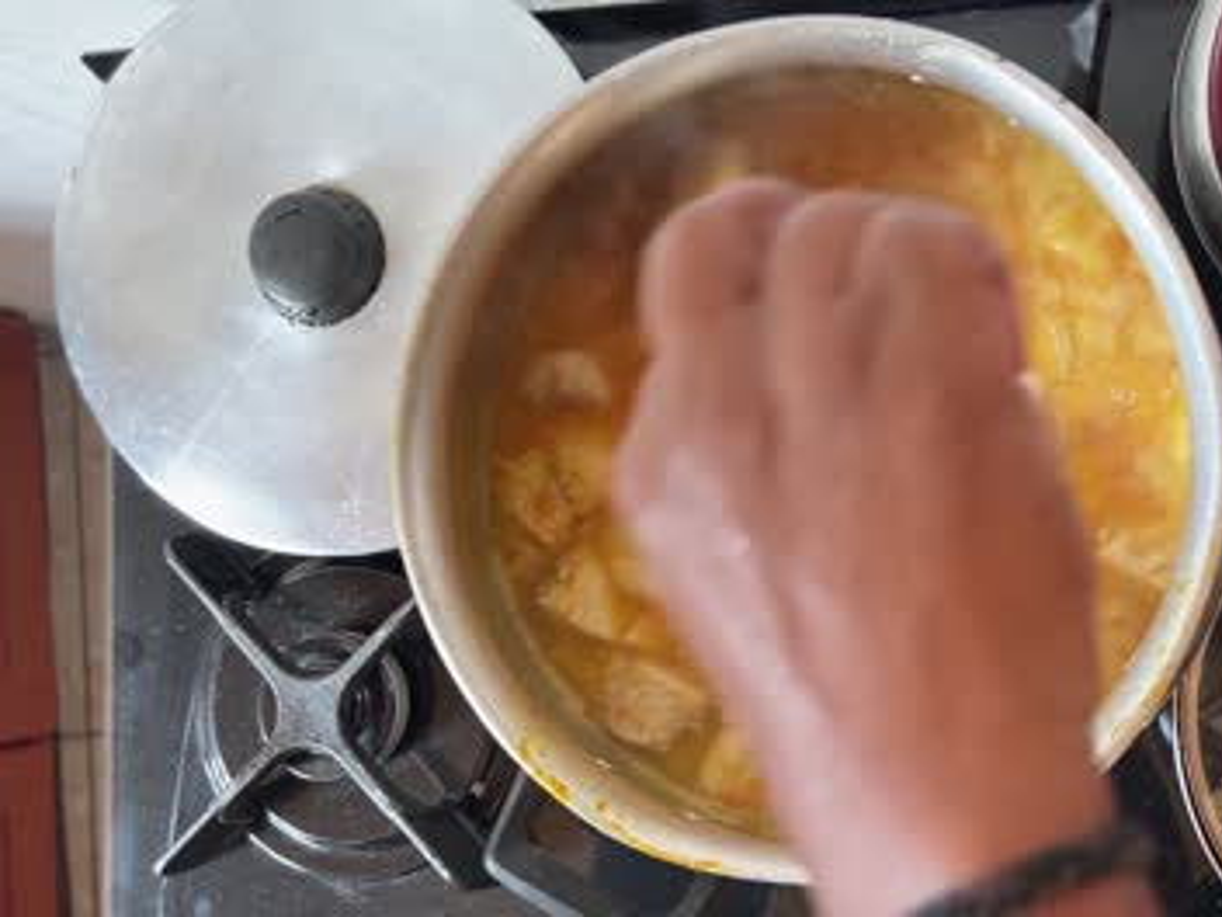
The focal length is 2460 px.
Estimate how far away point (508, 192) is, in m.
0.72
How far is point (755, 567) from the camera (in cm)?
51.5
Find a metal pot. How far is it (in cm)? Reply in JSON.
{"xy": [466, 422], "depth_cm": 74.6}
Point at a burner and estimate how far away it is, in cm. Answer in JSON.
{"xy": [331, 724], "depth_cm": 78.5}
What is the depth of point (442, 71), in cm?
79.7
